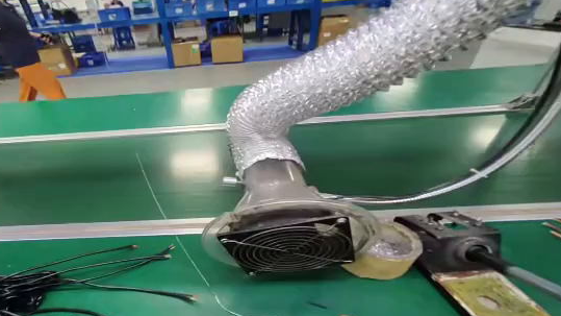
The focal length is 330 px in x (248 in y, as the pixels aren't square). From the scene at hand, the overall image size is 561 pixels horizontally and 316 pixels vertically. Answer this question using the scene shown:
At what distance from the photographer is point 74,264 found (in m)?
0.355

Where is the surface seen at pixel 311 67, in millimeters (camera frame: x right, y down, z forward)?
(26, -117, 357)

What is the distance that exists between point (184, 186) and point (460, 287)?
2.303ft

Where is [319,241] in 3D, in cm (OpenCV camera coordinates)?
(3.7, 10.8, 33.2)

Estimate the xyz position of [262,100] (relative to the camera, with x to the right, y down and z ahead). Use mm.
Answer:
(-23, -86, 396)

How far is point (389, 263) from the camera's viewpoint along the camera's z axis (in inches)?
15.50

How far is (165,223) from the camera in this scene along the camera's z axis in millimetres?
461

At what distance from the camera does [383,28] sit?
32.1cm

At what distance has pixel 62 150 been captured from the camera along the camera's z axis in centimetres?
71.4

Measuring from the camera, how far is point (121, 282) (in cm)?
34.8

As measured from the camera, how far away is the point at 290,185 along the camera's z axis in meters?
0.408

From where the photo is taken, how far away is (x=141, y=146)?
82.1 cm

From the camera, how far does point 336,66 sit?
34.2 cm
